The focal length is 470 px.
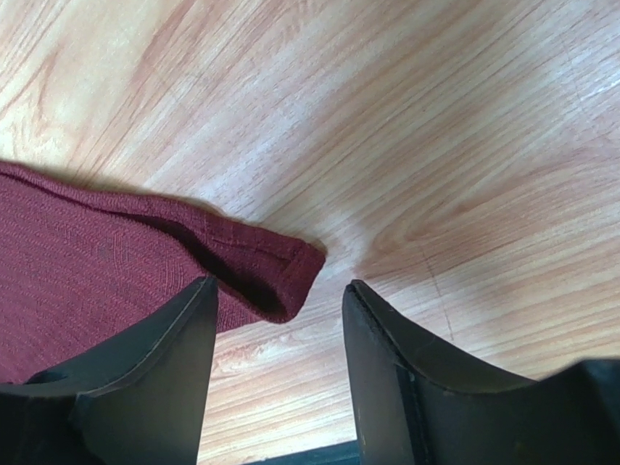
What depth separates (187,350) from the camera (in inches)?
4.07

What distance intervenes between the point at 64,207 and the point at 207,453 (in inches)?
5.77

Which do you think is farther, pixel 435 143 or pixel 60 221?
pixel 60 221

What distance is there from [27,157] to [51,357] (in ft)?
0.368

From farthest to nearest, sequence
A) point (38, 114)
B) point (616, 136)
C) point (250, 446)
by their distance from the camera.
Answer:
point (250, 446) > point (38, 114) > point (616, 136)

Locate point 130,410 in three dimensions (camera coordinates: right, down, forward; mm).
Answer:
(-26, 26, 66)

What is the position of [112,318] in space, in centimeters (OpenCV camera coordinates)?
(-8.8, 3.8, 20.2)

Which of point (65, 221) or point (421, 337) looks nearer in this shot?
point (421, 337)

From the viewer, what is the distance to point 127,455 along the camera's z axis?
65 mm

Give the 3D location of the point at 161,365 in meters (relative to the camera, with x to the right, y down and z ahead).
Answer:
(-0.027, 0.024, 0.082)

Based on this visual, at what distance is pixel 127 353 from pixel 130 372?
0.47 inches

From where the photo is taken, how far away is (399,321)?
10.6 cm

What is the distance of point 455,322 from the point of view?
0.509 feet

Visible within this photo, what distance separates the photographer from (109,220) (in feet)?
0.565

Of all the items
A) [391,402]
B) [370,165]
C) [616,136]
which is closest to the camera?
[391,402]

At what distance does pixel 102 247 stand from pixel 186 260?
4.1 centimetres

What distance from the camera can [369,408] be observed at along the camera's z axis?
0.102 metres

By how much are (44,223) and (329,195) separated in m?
0.124

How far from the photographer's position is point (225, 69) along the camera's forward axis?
0.136 meters

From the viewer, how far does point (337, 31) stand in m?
0.123

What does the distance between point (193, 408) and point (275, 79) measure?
9.1cm

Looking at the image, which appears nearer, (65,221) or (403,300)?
(403,300)

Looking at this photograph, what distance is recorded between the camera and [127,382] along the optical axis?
6.8cm
